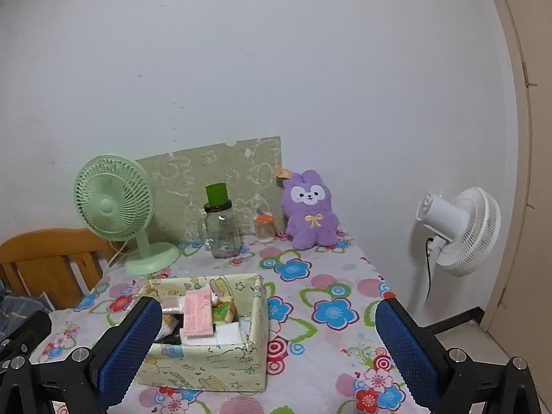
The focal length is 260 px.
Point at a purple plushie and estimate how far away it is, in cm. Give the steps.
Location: (306, 196)
Edges: (286, 214), (331, 205)
Apparent size = √((331 − 286)² + (214 − 205)²) = 46 px
Actual size ≈ 11.9 cm
Distance = focal length × actual size ÷ apparent size = 260 × 11.9 ÷ 46 = 67.3 cm
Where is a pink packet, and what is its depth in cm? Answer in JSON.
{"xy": [196, 300], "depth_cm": 34.8}
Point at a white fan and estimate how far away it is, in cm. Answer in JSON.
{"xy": [464, 223], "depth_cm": 60.1}
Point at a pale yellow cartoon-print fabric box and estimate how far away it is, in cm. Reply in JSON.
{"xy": [236, 367], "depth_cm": 26.2}
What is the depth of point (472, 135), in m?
0.705
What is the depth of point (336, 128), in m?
0.695
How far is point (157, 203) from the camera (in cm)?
74.5
